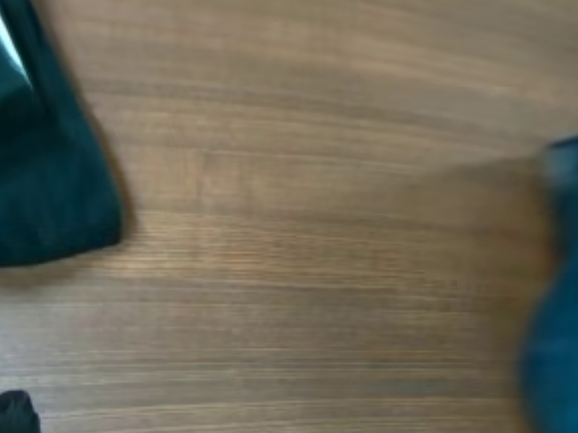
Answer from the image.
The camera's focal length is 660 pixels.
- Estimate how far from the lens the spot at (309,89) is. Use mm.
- 548 millimetres
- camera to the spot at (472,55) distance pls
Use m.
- 0.618 metres
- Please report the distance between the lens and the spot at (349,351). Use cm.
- 45.7 centimetres
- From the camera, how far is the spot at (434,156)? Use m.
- 0.551 metres
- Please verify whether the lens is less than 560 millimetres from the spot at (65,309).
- Yes
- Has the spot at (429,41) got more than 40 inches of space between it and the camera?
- No
